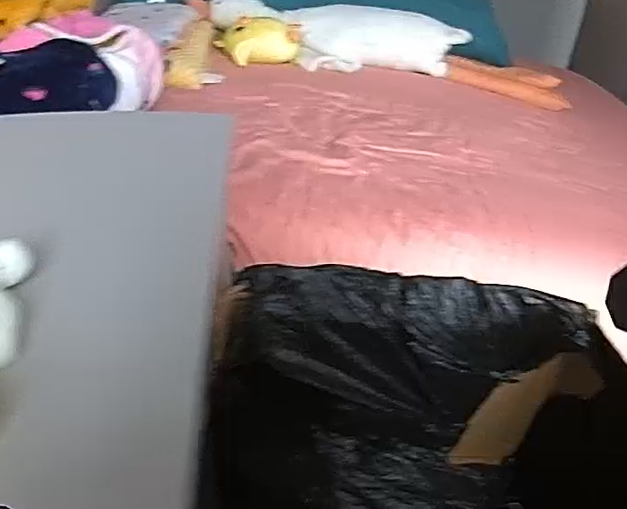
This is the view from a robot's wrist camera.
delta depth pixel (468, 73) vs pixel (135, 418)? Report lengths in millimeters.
about 1396 millimeters
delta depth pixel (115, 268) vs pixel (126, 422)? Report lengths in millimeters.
about 71 millimeters
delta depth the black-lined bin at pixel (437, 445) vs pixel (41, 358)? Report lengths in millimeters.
about 318 millimeters
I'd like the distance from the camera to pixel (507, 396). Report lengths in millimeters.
about 487 millimeters
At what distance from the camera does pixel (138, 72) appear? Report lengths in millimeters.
about 883 millimeters
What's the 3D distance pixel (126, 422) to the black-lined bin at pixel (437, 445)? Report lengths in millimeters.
about 411 millimeters
